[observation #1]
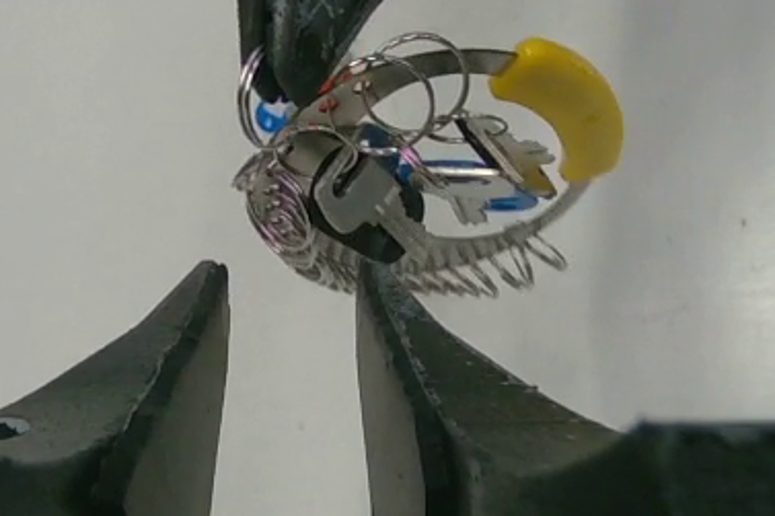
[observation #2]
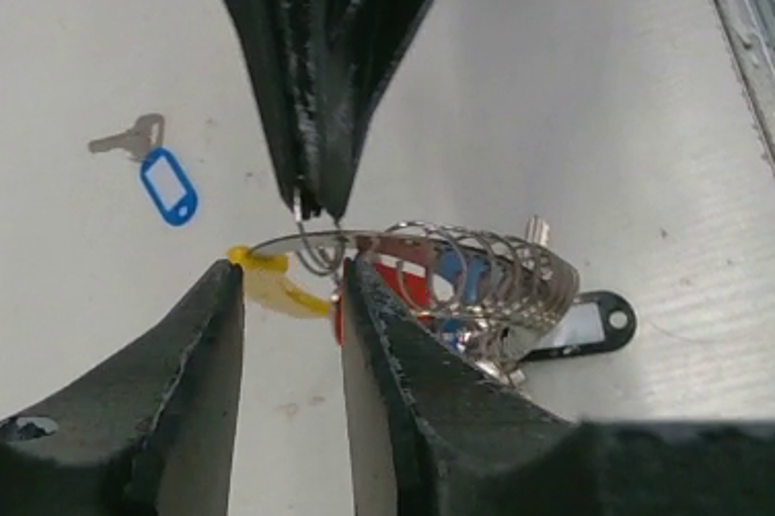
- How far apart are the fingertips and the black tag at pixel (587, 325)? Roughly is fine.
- 18 cm.
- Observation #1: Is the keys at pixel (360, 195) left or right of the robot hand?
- Right.
